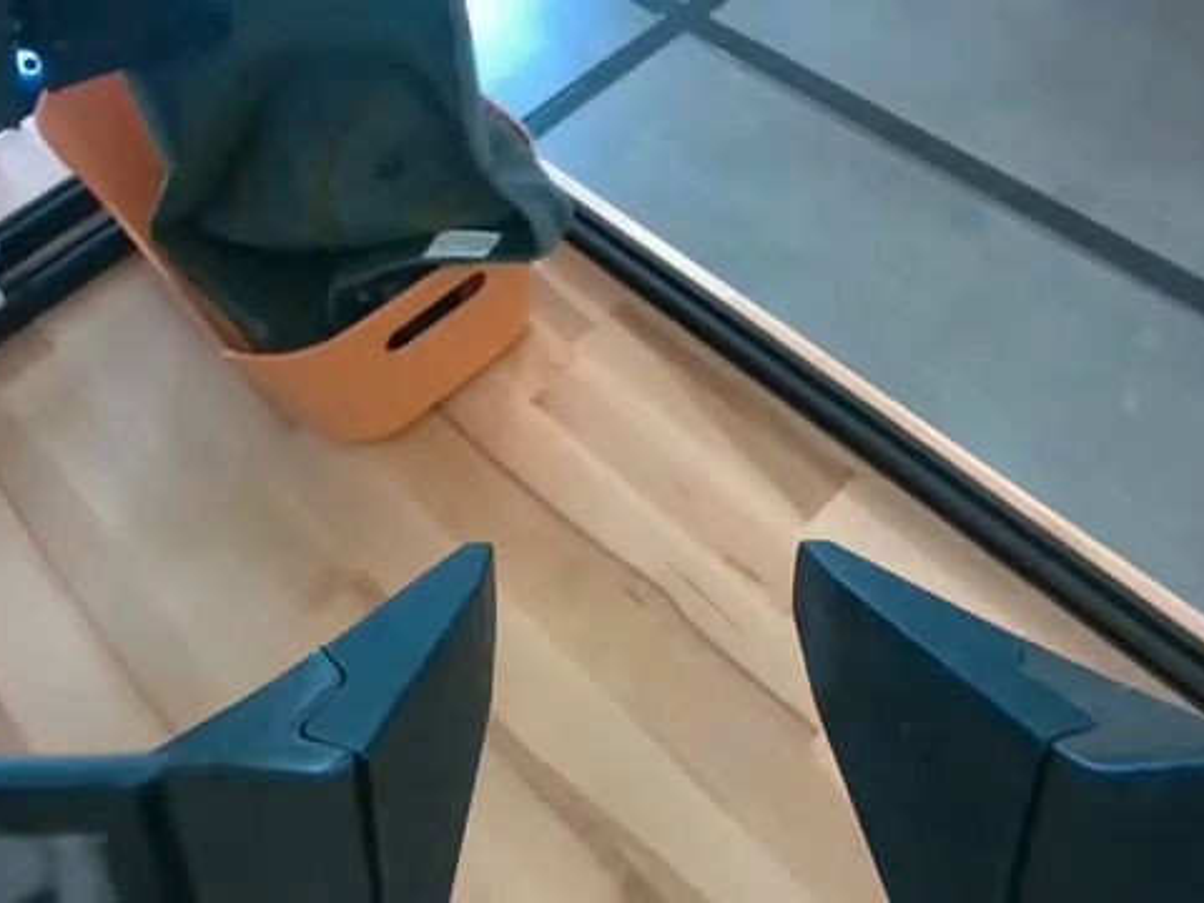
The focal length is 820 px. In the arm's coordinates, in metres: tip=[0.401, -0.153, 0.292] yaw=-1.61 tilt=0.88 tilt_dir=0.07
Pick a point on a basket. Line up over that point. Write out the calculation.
Basket: at (377, 354)
Where the gripper would land: (694, 817)
Gap right in the image ≈ -0.142 m
Gap up in the image ≈ 0.200 m
Image right, in the arm's axes = (cos(yaw), sin(yaw)) = (cos(-1.61), sin(-1.61)) = (-0.039, -0.999)
Image up, in the arm's axes = (-sin(yaw), cos(yaw)) = (0.999, -0.039)
Move = gap right × image right + gap up × image up = -0.142 × (-0.039, -0.999) + 0.200 × (0.999, -0.039) = (0.205, 0.134) m
Target = tip + move = (0.401, -0.153) + (0.205, 0.134) = (0.606, -0.019) m
Distance to move = √(0.205² + 0.134²) = 0.245 m
Lined up to begin with (within 0.02 m)? 0.245 ≥ 0.02, so no
